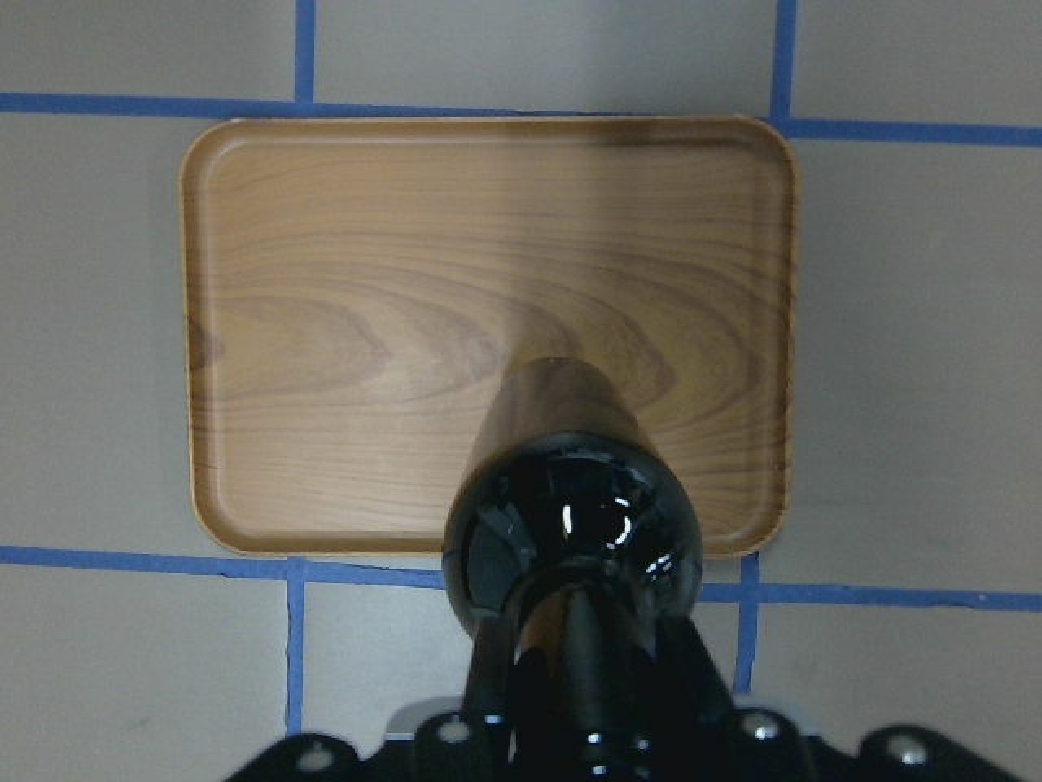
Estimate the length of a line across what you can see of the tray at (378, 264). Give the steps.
Real size ≈ 31.5 cm
Opposite edges: (186, 337), (790, 337)
Size in the image = 790 − 186 = 604 px
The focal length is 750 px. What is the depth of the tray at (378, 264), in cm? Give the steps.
Depth = focal length × real size ÷ size in the image = 750 × 31.5 ÷ 604 = 39.1 cm
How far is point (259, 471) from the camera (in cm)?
40.2
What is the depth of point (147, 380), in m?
0.400
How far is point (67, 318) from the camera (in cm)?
39.8
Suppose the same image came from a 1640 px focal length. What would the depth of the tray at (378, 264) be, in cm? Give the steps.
Depth = focal length × real size ÷ size in the image = 1640 × 31.5 ÷ 604 = 85.5 cm
